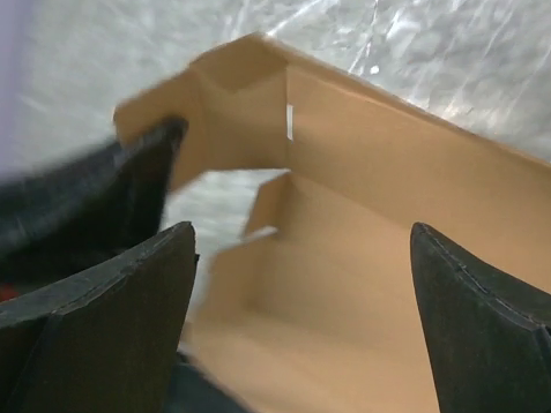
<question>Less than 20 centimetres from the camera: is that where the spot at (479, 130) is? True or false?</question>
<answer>false</answer>
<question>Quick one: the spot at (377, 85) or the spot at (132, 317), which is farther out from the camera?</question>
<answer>the spot at (377, 85)</answer>
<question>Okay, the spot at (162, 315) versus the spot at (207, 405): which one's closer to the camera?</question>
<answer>the spot at (162, 315)</answer>
